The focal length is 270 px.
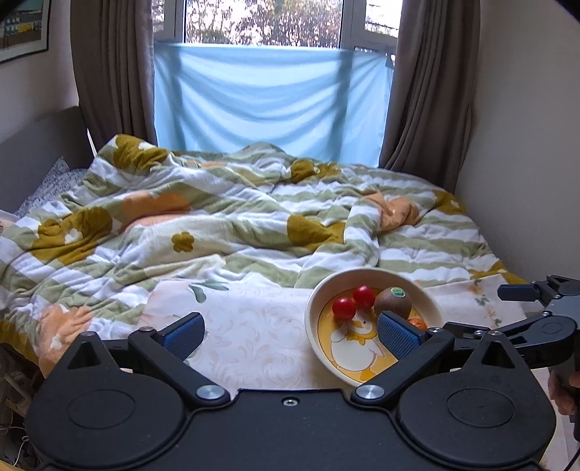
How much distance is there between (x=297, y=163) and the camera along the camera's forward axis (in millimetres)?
1124

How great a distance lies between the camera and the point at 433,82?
38.02 inches

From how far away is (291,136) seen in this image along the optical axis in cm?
136.8

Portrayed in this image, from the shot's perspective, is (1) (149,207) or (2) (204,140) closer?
(1) (149,207)

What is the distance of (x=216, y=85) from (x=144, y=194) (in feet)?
2.638

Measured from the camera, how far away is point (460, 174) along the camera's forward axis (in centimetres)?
116.4

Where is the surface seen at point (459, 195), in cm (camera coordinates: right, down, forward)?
(88.1, -30.5, 119.8)

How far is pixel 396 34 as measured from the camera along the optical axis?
97.8 cm

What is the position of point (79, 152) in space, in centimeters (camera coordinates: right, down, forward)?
(-112.1, -53.4, 103.5)

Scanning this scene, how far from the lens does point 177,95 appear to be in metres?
1.192

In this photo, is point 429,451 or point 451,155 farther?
point 451,155

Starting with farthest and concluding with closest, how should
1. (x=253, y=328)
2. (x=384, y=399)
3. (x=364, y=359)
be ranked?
1. (x=253, y=328)
2. (x=364, y=359)
3. (x=384, y=399)

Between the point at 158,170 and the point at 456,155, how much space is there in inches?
53.57

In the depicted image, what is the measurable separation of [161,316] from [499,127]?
1.336 m

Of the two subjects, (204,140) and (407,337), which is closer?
(407,337)

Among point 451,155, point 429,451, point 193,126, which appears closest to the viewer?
point 429,451

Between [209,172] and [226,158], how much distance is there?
31.2cm

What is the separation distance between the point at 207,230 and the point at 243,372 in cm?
49.9

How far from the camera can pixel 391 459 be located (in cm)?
3.9

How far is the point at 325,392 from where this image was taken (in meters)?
0.064

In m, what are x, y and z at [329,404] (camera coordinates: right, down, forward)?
(0.009, 0.037, 0.059)

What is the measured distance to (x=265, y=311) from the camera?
35.7 cm

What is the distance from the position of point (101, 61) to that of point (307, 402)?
1578 millimetres
